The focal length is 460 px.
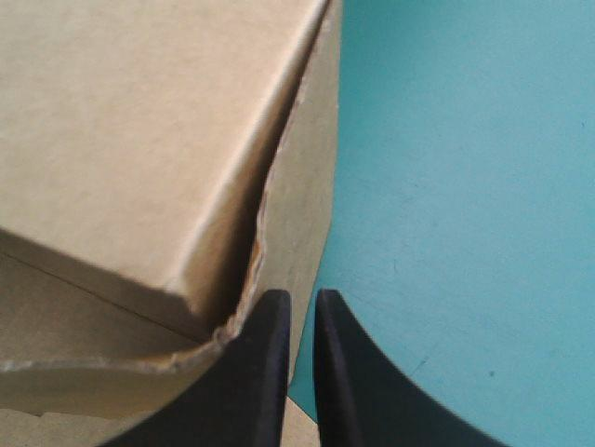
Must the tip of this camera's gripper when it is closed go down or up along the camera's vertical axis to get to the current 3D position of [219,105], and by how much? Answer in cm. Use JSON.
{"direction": "up", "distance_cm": 5.6}

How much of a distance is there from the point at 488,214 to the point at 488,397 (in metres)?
0.10

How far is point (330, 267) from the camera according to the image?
0.915 feet

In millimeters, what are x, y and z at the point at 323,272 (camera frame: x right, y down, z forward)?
(17, 43, 278)

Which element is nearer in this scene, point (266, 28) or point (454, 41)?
point (266, 28)

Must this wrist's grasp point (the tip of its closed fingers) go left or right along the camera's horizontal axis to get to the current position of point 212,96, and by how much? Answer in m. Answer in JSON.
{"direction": "left", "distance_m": 0.022}

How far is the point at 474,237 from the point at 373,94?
0.12m

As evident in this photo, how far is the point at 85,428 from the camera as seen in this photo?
259mm

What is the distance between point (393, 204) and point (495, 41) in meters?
0.14

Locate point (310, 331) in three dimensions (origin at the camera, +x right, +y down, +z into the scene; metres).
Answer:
(0.008, 0.077, 0.272)

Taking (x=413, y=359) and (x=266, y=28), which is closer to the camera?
(x=266, y=28)

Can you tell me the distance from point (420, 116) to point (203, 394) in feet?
0.88

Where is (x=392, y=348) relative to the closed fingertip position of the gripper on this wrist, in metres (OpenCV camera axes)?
(0.053, 0.051, 0.141)

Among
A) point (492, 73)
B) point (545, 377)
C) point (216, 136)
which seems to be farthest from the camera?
point (492, 73)

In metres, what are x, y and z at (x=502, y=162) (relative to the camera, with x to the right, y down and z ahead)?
(0.131, -0.025, 0.295)

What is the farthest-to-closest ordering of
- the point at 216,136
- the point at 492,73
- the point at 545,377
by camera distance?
the point at 492,73 > the point at 545,377 > the point at 216,136

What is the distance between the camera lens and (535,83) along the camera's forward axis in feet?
1.02

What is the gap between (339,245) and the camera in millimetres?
283

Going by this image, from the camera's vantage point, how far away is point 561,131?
29.8 centimetres

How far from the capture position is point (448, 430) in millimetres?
63

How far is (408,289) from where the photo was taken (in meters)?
0.27

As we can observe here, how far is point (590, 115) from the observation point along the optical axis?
30.0 centimetres

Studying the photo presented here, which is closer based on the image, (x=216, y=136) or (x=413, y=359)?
(x=216, y=136)

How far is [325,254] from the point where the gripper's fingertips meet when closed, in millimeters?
160

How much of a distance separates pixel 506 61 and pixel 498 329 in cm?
17.8

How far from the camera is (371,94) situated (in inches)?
12.44
